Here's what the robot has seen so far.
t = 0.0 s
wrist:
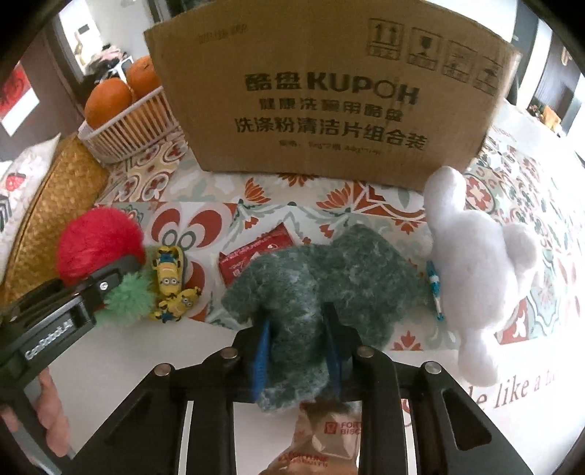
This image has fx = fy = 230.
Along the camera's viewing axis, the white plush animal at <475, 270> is 9.4 cm out.
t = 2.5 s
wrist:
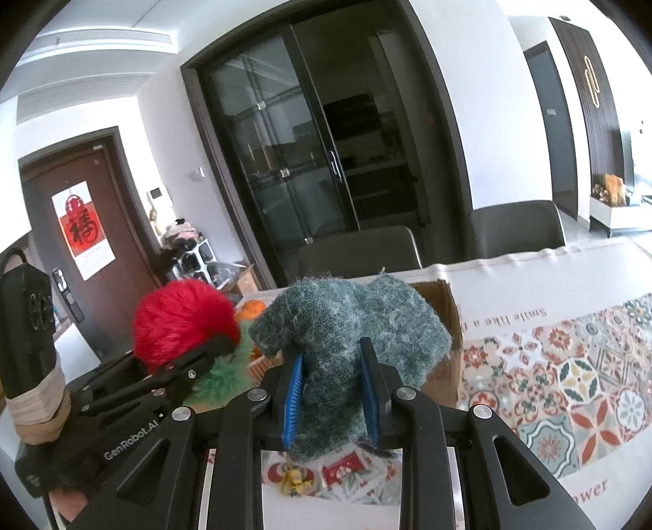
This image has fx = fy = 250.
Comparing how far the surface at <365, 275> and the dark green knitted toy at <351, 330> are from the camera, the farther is the surface at <365, 275>.
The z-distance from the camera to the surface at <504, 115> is 96.7 cm.
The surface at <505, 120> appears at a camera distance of 98.2 cm.
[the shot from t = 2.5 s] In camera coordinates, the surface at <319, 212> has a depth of 167.2 cm.
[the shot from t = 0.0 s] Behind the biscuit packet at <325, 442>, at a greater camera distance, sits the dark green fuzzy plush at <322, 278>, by 4.3 cm.
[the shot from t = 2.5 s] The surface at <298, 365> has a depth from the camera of 9.6 cm.
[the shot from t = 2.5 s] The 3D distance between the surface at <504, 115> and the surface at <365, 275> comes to 125.3 cm.
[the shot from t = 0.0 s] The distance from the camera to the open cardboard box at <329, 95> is 10.9 cm.
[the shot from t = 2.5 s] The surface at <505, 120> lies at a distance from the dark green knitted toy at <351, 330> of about 155.6 cm.
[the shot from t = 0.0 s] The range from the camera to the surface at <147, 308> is 12.5 cm.
